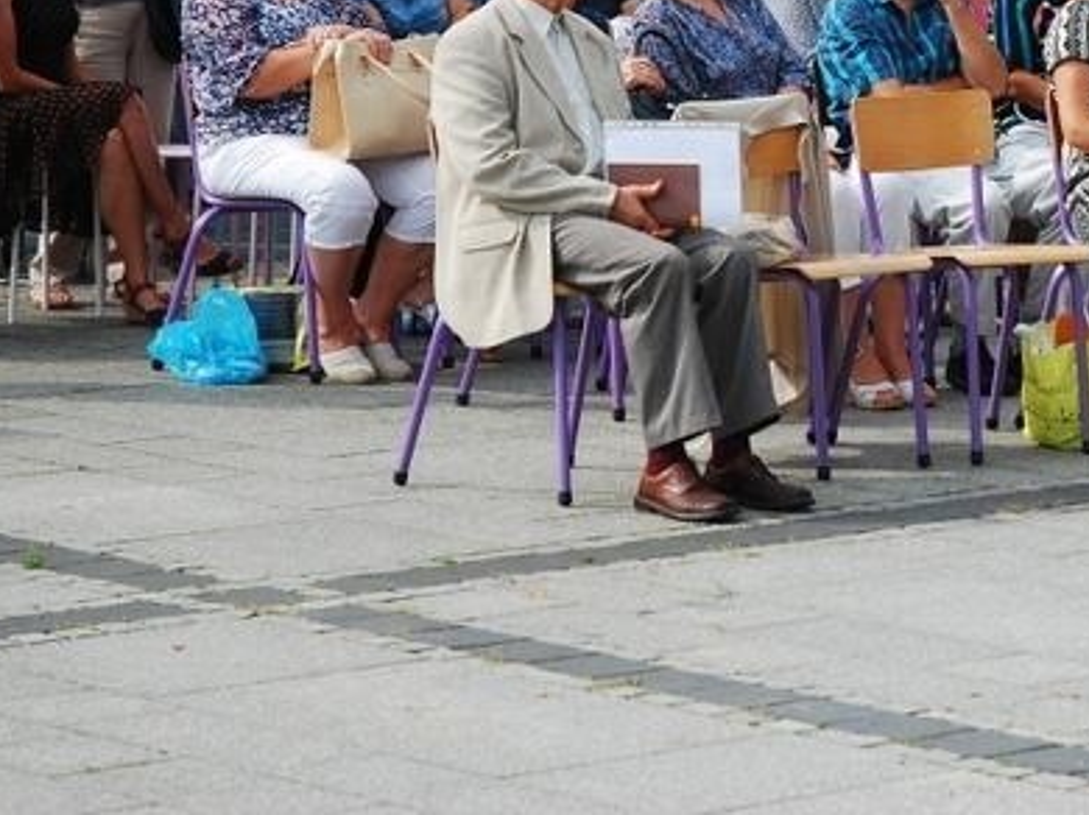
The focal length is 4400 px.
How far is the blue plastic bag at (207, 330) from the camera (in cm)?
1244.5
